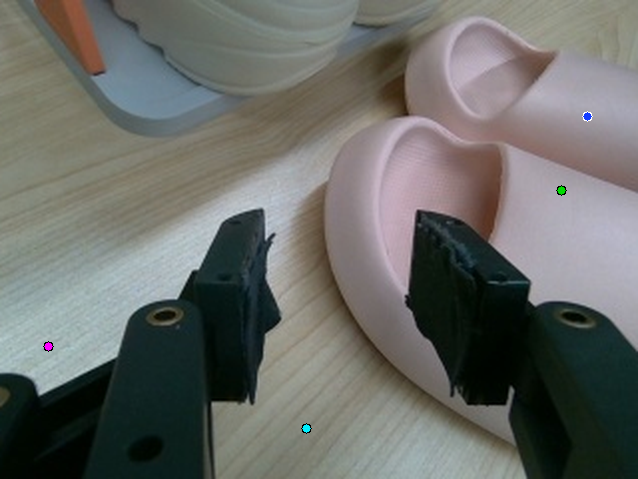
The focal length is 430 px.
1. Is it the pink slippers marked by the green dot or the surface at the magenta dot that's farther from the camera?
pink slippers marked by the green dot
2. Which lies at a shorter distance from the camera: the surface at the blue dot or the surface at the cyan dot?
surface at the cyan dot
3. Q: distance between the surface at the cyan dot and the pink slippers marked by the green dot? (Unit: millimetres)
127
